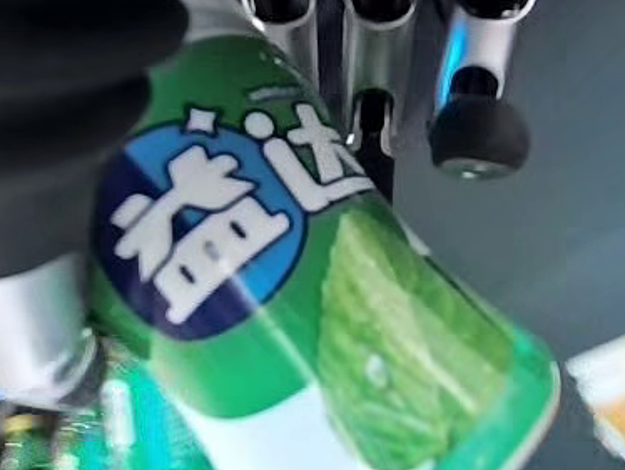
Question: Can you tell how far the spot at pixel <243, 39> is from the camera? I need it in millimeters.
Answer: 91 mm

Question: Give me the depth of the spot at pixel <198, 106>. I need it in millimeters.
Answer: 83 mm

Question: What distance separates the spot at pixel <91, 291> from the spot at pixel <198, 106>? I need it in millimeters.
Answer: 34 mm

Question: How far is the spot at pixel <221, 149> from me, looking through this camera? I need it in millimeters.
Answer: 82 mm

